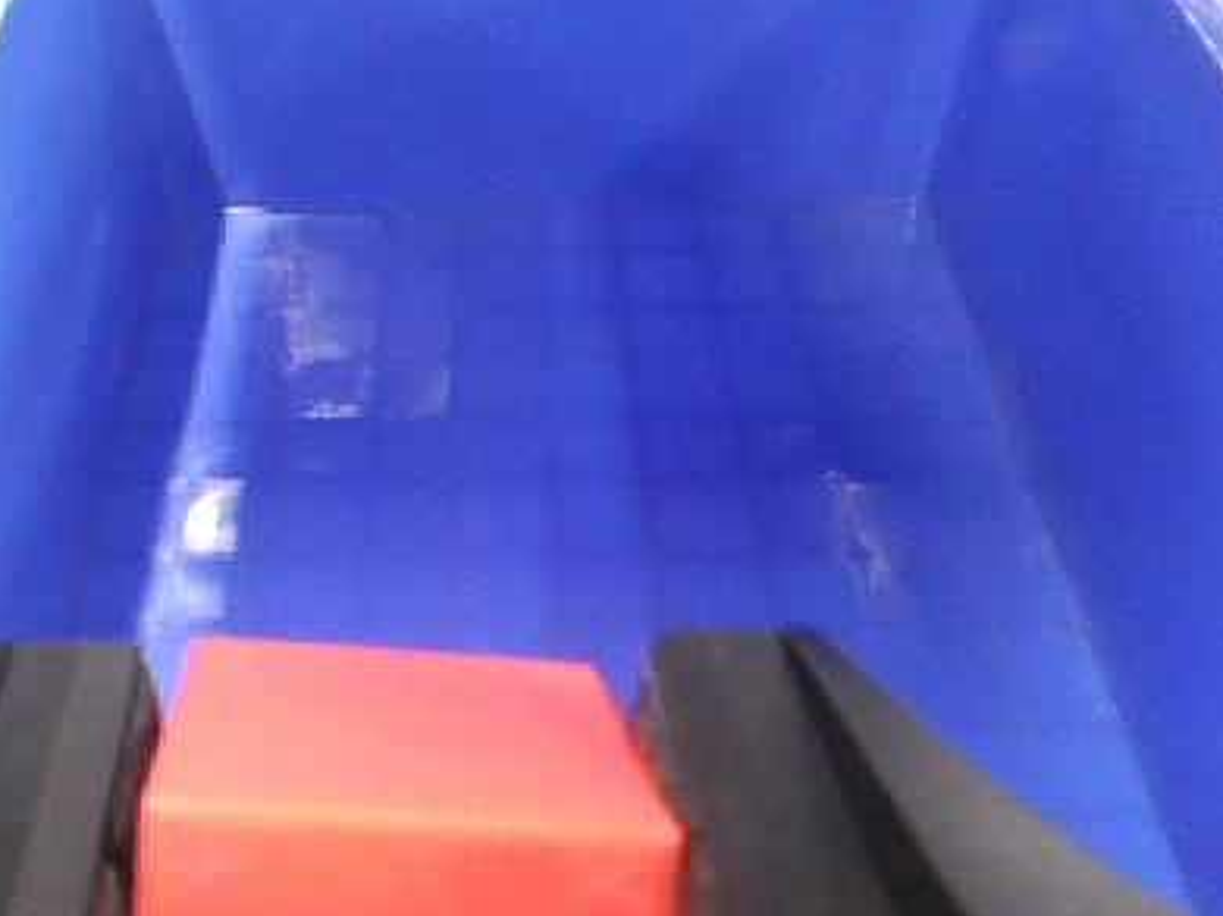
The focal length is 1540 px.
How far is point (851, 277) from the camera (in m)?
0.59
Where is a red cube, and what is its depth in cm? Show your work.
Location: (412, 854)
Edges: (139, 881), (678, 881)
Span in pixels = 678 − 139 = 539 px
True span ≈ 3.2 cm
Depth = focal length × true span / span in pixels = 1540 × 3.2 / 539 = 9.1 cm
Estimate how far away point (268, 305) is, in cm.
60.1
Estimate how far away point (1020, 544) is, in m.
0.49
